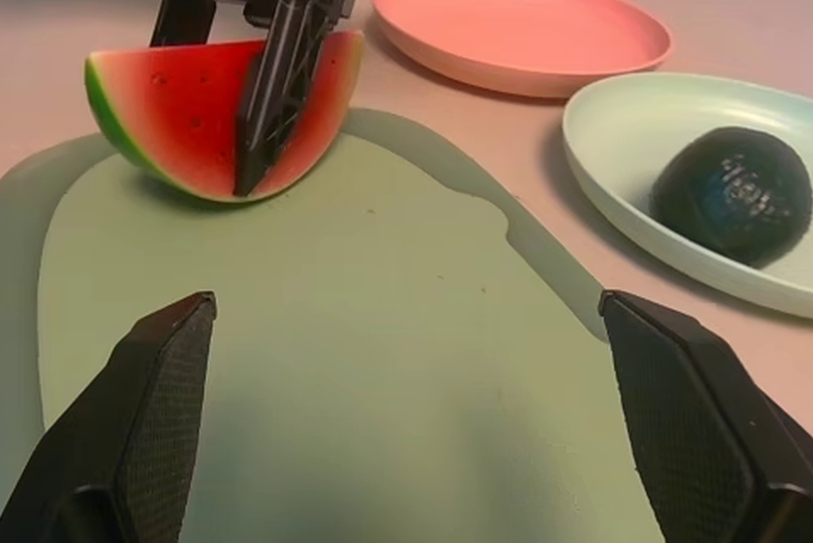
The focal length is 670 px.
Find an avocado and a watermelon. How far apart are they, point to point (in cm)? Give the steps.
Avocado: at (733, 191), depth ≈ 24.7 cm
Watermelon: at (164, 104), depth ≈ 23.9 cm
Gap in the image plane ≈ 21.1 cm
Depth gap = 24.7 − 23.9 = 0.8 cm
Straight-line distance = √(gap in the image plane² + depth gap²) = √(21.1² + 0.8²) = 21.1 cm
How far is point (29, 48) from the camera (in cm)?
36.6
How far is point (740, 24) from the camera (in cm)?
51.2
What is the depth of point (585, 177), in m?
0.285
